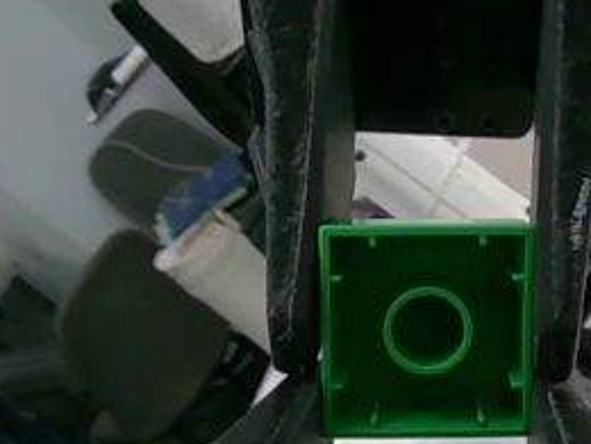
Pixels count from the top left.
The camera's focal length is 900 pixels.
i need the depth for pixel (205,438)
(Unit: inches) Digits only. 92.3
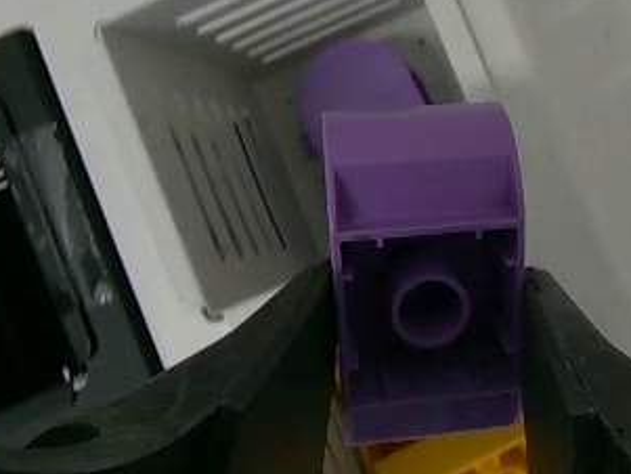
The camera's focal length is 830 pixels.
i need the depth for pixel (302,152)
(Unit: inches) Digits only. 11.8
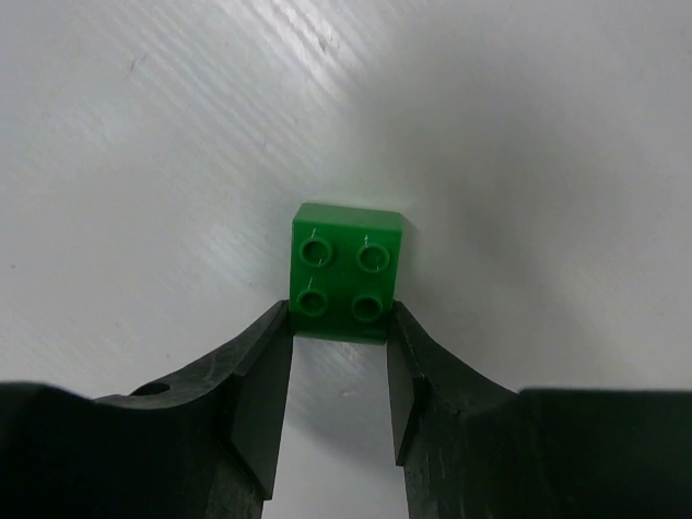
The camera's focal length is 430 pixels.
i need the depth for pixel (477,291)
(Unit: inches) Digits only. 5.7
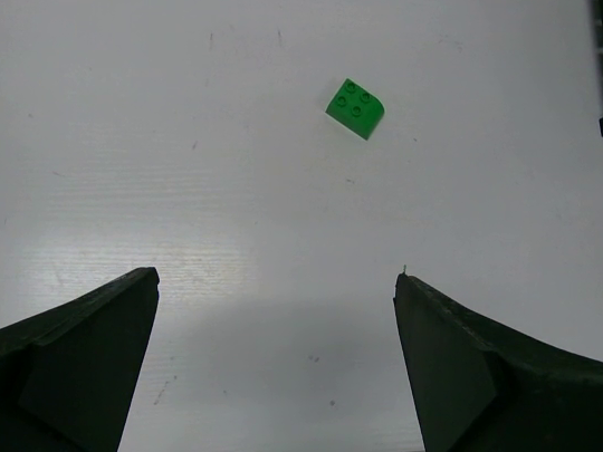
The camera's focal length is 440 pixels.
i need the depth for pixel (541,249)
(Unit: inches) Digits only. 16.6
